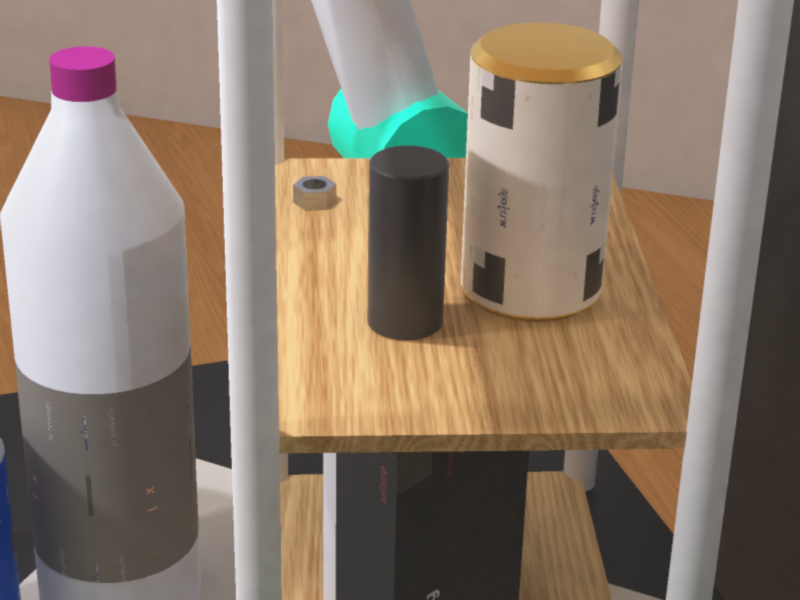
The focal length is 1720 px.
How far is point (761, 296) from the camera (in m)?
1.234
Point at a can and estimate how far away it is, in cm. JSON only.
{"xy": [539, 169], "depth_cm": 74.2}
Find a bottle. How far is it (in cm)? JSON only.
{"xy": [102, 349], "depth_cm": 82.4}
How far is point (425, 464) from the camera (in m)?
0.771
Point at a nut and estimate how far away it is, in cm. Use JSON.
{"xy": [314, 193], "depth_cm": 87.5}
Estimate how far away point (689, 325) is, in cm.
272.6
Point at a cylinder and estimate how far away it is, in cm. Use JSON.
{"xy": [407, 241], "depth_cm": 74.1}
